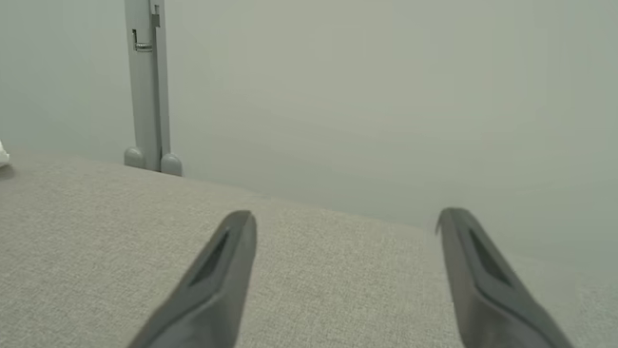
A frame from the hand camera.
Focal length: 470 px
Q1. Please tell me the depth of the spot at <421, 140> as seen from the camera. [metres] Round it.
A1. 0.69

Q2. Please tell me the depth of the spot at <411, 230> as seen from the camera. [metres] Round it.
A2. 0.44

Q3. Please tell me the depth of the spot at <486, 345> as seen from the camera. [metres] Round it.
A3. 0.08

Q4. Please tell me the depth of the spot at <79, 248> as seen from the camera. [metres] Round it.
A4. 0.35

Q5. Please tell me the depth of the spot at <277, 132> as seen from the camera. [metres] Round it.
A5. 0.76

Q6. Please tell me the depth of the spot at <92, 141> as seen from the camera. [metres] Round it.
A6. 0.88

